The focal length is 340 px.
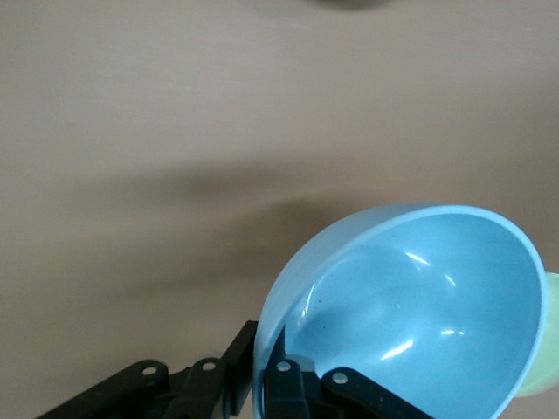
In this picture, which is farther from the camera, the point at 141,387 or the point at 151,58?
the point at 151,58

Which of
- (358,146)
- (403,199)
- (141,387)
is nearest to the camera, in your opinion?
(141,387)

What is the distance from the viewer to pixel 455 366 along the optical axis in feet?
0.531

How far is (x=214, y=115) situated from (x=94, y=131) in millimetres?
88

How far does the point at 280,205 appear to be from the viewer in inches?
11.49

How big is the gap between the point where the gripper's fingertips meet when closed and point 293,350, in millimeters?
18

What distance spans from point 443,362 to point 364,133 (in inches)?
7.45

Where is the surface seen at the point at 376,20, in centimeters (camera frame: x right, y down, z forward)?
(7.6, -15.4, 26.8)

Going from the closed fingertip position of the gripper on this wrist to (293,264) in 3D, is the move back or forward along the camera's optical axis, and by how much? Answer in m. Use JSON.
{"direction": "back", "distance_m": 0.021}

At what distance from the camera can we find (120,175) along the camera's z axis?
0.257m

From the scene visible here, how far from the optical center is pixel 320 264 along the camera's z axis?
0.119 m

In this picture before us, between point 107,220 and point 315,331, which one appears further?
point 107,220

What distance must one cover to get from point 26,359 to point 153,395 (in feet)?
0.851

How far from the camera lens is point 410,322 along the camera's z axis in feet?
0.575

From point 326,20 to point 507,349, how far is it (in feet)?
0.811

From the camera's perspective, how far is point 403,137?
0.298 m

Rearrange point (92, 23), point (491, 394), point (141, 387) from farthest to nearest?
point (92, 23) > point (491, 394) > point (141, 387)

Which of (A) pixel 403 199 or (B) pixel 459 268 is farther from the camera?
(A) pixel 403 199

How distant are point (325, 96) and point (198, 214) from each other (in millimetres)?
142

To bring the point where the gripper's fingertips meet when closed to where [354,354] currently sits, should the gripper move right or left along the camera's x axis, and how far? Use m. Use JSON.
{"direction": "right", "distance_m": 0.048}

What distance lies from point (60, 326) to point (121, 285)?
0.062 metres

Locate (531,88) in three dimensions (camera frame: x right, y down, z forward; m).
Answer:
(0.230, -0.115, 0.310)

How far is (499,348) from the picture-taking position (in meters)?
0.151

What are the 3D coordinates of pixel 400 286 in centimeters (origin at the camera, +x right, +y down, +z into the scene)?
(6.1, 3.8, 17.5)

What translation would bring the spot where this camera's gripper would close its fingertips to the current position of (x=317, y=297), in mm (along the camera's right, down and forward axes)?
(28, -19, 10)

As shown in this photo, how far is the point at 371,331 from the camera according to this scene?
178mm

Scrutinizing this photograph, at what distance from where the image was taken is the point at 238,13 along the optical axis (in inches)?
9.77
